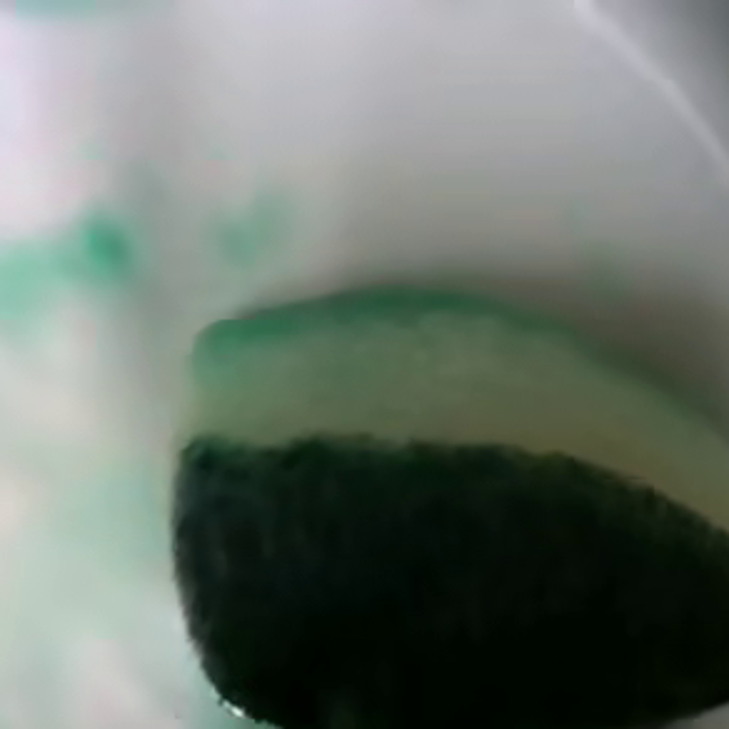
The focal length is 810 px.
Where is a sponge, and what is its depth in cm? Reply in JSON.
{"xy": [475, 540], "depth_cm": 7.3}
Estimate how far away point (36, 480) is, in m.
0.081
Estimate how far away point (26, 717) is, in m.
0.094
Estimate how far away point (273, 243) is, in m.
0.077
